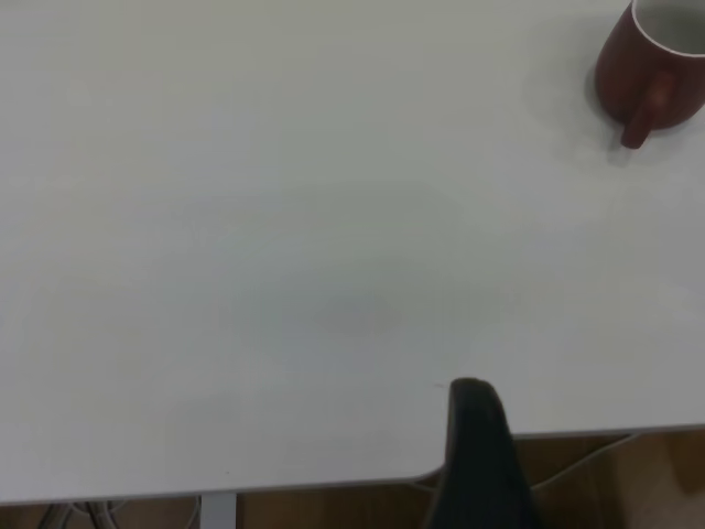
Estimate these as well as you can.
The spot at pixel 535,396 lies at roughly 47.5 cm from the camera.
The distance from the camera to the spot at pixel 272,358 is 48.5 cm.
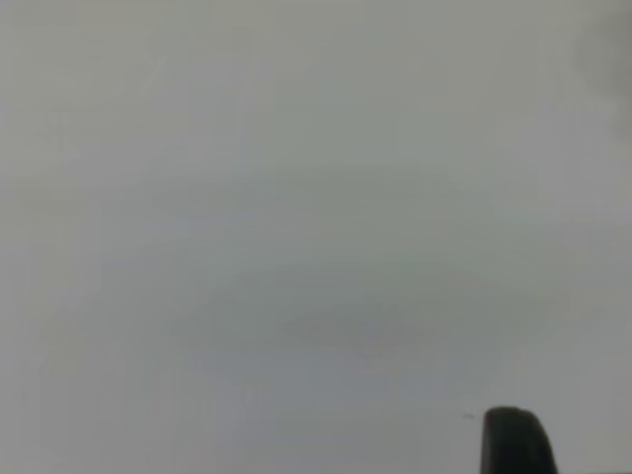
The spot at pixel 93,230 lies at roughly 53.8 cm from the camera.
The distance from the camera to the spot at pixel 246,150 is 56.0 cm.
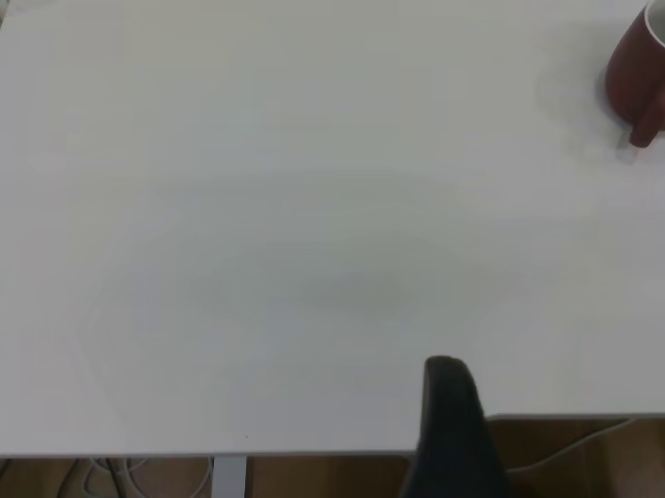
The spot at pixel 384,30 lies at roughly 61.9 cm from the camera.
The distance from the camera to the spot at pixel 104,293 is 50.6 cm.
